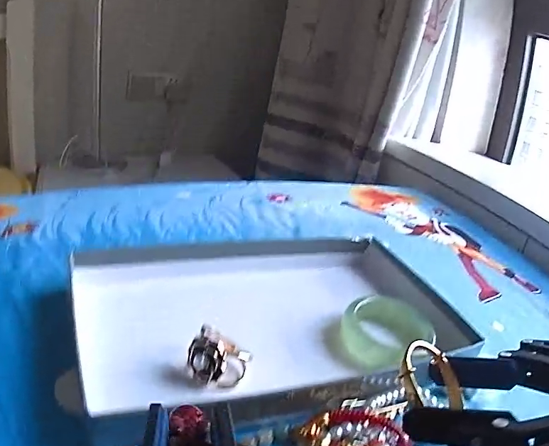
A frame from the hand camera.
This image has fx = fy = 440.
Input: How far is the spot at 167,57 from where the picture was taken (metres)?
Output: Roughly 1.159m from the viewpoint.
Input: is the camera less than 2.2m away from the spot at 120,86
True or false?
Output: true
Input: camera to the spot at 507,194 distance pls
Use metres.
Output: About 0.679m from the camera.
Input: At what distance from the camera does the spot at 177,253 appear (metres)?
Output: Depth: 0.353m.
Input: What's the range from the camera to the spot at 518,254 (metres)?
Output: The depth is 0.605m.
Input: In the actual world, the spot at 75,21 is how far from the spot at 120,86 (metres)?
Output: Roughly 0.229m in a straight line.
Input: Looking at this photo, what's the depth of the spot at 430,417 (metres)?
Output: I'd estimate 0.180m.
